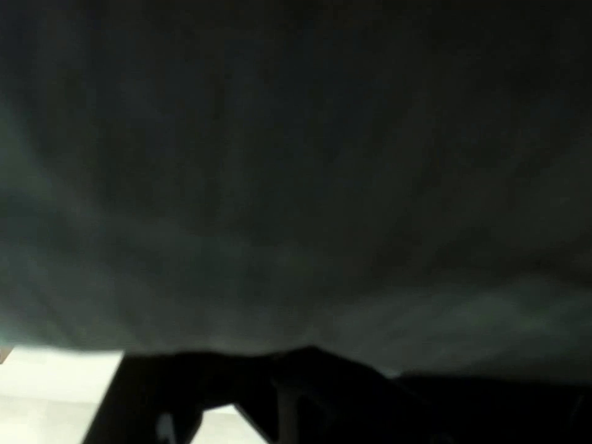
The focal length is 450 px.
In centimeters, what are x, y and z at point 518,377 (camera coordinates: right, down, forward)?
(3.9, 2.7, 7.6)

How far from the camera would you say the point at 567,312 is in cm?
6.4

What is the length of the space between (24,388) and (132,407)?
32.4cm

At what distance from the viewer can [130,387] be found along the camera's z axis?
92 mm

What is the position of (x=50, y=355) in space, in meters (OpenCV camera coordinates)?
(-0.174, 0.095, 0.334)

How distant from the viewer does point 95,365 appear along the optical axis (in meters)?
0.339

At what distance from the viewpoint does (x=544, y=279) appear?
0.199 ft

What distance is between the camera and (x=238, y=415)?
0.360m

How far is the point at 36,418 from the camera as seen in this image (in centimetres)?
36.0

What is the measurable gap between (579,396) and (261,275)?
0.061 meters

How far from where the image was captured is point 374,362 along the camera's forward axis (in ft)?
0.262

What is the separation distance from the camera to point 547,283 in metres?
0.061

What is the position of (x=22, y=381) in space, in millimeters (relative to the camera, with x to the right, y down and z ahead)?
(-199, 117, 345)

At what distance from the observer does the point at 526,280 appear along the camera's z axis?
2.41 inches
